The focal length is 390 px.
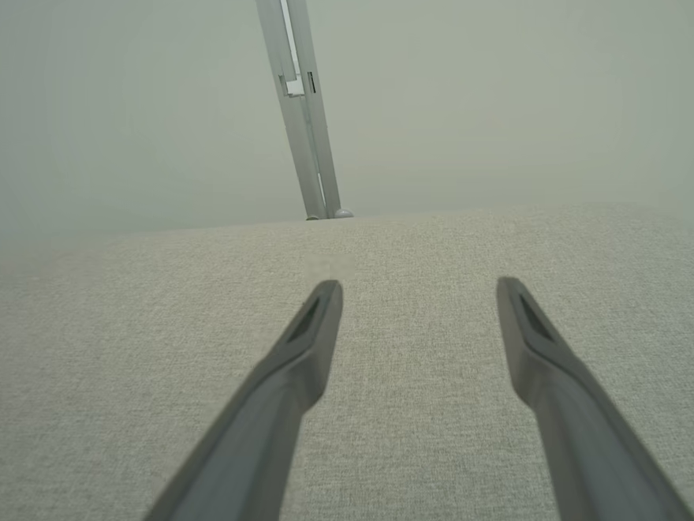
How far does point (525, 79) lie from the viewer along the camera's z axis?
0.61 meters

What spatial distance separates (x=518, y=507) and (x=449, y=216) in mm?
313

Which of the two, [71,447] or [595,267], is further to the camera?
[595,267]

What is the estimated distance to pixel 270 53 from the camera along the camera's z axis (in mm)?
649

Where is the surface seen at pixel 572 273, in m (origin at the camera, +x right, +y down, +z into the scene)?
(0.191, 0.011, 0.305)

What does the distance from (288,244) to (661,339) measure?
0.33 metres

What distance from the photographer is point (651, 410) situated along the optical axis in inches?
7.65

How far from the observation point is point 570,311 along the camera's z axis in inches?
10.52

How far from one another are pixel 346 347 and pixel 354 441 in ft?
0.22

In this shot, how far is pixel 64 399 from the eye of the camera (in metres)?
0.27

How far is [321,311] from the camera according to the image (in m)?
0.10

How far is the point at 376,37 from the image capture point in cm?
61.8

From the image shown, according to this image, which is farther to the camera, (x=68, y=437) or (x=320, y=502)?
(x=68, y=437)

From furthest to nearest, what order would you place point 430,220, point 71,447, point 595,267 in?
point 430,220, point 595,267, point 71,447

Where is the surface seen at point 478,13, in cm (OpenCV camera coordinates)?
(20.3, -38.7, 57.4)

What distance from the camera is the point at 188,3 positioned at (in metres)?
0.63

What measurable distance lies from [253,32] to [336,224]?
40.1 centimetres

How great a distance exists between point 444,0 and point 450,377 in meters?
0.59

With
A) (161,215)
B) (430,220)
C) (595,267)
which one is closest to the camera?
(595,267)

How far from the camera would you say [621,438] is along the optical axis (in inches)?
2.26

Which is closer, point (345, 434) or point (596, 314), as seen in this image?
point (345, 434)

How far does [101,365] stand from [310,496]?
183 millimetres

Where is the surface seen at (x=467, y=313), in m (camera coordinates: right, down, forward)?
(0.089, 0.040, 0.278)
